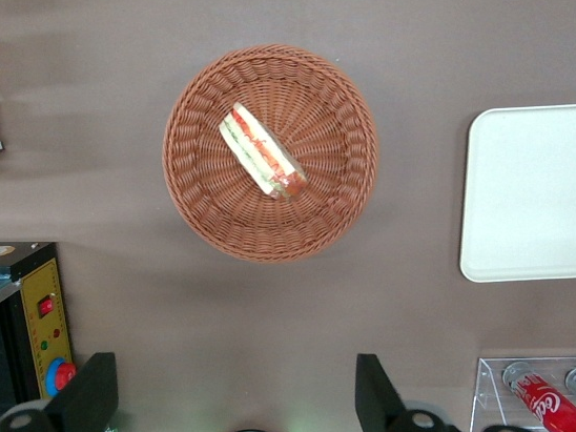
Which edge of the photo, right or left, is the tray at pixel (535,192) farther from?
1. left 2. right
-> 1
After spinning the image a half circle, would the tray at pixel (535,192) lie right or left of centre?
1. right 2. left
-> 2
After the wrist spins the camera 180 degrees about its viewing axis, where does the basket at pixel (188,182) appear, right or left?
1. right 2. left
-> 1
